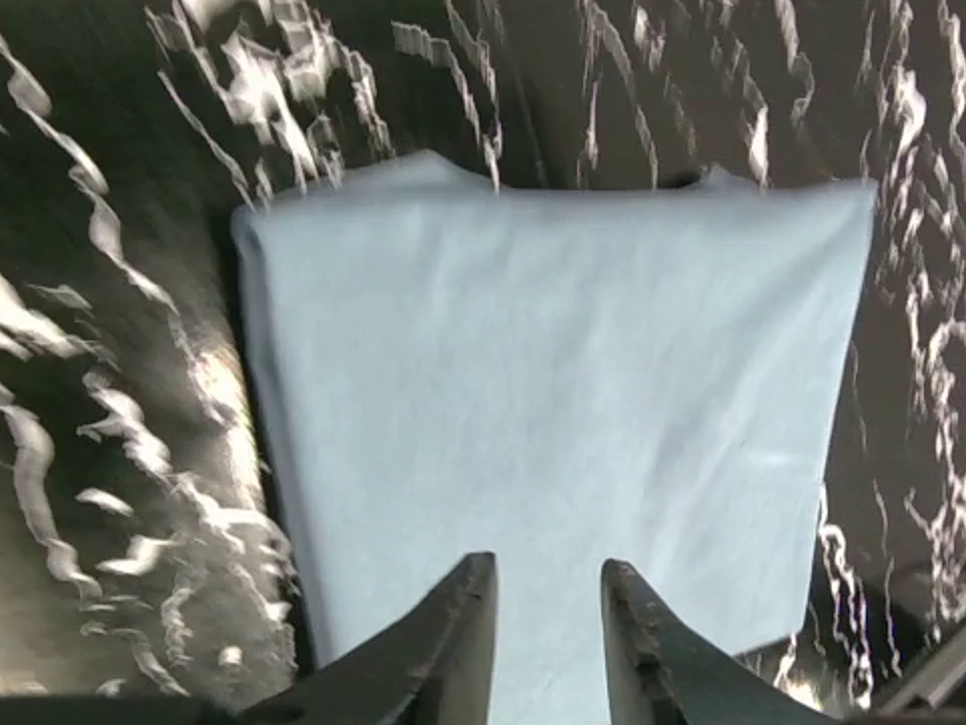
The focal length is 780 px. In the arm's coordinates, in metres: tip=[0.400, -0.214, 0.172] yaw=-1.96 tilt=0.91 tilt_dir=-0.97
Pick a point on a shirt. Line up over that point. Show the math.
Shirt: pixel (556, 389)
Going straight down, the gripper lands at: (323, 485)
Offset right in the image ≈ 0.086 m
Offset up in the image ≈ 0.030 m
Image right, in the arm's axes = (cos(yaw), sin(yaw)) = (cos(-1.96), sin(-1.96)) = (-0.379, -0.925)
Image up, in the arm's axes = (-sin(yaw), cos(yaw)) = (0.925, -0.379)
Move = offset right * image right + offset up * image up = 0.086 * (-0.379, -0.925) + 0.030 * (0.925, -0.379) = (-0.005, -0.091) m
New position = tip + move = (0.400, -0.214) + (-0.005, -0.091) = (0.395, -0.305) m
Distance to move = sqrt((-0.005)^2 + (-0.091)^2) = 0.091 m
Lined up already (within 0.02 m)? 0.091 >= 0.02, so no
